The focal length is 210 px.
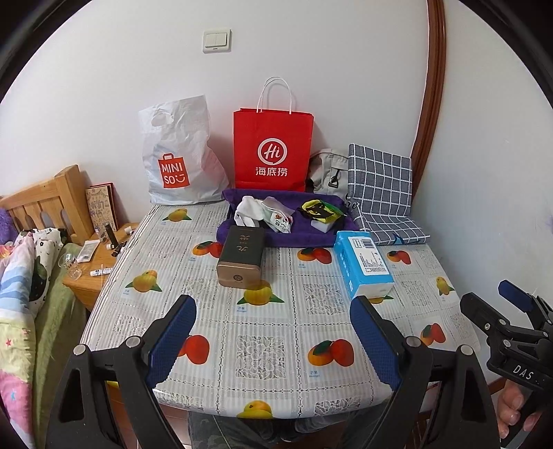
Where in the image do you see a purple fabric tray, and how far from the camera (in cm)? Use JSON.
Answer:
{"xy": [304, 238], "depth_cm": 49.0}

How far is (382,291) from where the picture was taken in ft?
1.275

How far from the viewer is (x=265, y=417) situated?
0.765 feet

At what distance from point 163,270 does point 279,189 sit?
422mm

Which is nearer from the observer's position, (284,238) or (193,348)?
(193,348)

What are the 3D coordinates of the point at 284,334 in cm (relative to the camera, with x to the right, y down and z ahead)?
(1.9, 16.2, 33.8)

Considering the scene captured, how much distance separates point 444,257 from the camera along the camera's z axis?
1.962ft

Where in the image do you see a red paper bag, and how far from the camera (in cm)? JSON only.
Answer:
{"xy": [271, 148], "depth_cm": 57.4}

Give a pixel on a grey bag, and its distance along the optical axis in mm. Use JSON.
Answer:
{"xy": [327, 172], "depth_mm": 647}

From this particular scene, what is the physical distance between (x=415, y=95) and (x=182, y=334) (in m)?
0.966

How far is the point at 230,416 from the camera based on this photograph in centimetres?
23.1

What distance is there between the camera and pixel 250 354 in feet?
1.004

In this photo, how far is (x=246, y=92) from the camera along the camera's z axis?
1.820 ft

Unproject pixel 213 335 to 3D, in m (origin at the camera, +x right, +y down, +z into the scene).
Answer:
(-0.101, 0.162, 0.324)

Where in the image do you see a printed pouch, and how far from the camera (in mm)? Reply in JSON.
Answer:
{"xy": [280, 221], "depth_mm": 530}

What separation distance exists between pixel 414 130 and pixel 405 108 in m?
0.106

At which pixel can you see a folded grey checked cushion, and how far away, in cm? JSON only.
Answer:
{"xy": [384, 193], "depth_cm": 60.6}

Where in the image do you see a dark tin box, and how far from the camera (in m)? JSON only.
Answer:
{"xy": [240, 255], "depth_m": 0.388}

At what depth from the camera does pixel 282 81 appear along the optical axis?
0.538 meters

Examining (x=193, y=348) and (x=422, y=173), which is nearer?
(x=193, y=348)

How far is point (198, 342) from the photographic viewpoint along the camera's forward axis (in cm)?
31.0

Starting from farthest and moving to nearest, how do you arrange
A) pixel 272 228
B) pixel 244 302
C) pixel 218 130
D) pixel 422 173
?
pixel 422 173 > pixel 218 130 > pixel 272 228 > pixel 244 302

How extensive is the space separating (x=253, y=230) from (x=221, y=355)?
0.841 feet
